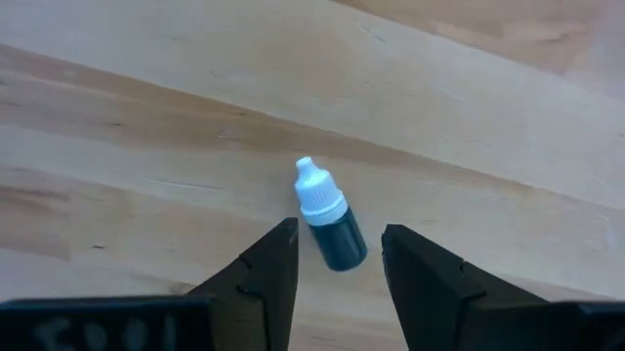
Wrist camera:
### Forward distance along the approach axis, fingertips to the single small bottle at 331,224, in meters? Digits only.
0.027

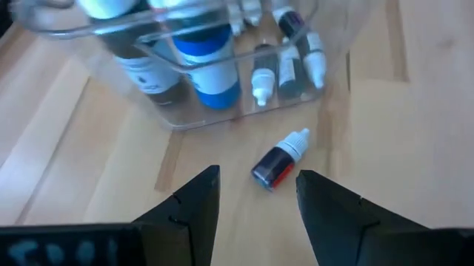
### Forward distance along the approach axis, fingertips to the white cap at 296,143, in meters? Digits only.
0.057

